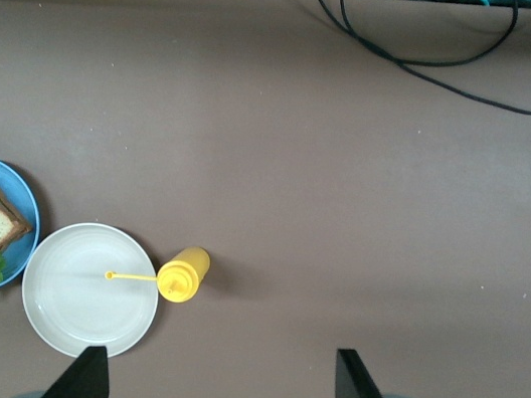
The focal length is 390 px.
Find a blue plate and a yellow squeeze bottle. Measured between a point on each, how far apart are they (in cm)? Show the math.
Blue plate: pixel (5, 178), depth: about 56.7 cm
Yellow squeeze bottle: pixel (180, 276), depth: about 43.1 cm
Offset across the image: about 30.8 cm
Depth offset = 56.7 - 43.1 = 13.6 cm
Total distance = sqrt(offset across the image^2 + depth offset^2) = sqrt(30.8^2 + 13.6^2) = 33.7 cm
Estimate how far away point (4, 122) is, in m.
0.574
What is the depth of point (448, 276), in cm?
57.5
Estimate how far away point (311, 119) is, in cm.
56.8
